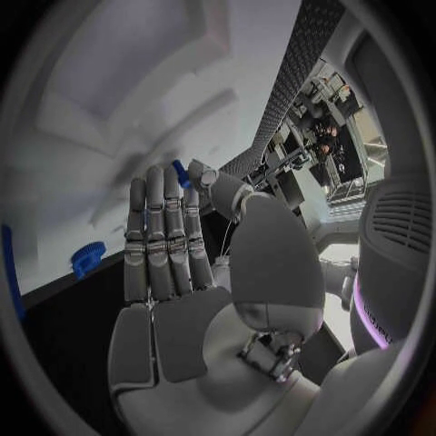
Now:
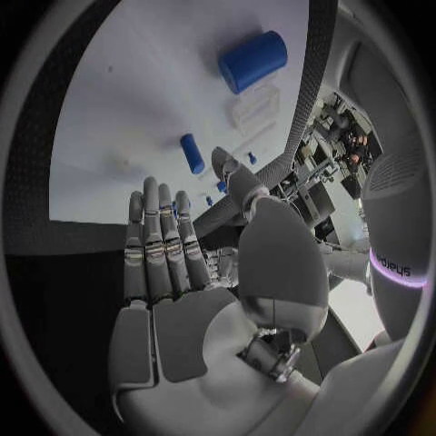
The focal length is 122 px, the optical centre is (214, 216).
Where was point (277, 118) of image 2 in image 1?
[238, 81]
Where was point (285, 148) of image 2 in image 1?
[254, 140]
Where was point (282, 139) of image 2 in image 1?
[249, 127]
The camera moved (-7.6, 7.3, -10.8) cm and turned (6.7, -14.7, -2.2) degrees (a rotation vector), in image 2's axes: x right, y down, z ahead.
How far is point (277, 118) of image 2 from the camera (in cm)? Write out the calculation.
Match in image 1: (238, 81)
Lens distortion: too large to triangulate
Estimated depth ≈ 18.0 cm
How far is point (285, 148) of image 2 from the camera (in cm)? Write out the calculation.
Match in image 1: (254, 140)
Lens distortion: too large to triangulate
Estimated depth ≈ 31.5 cm
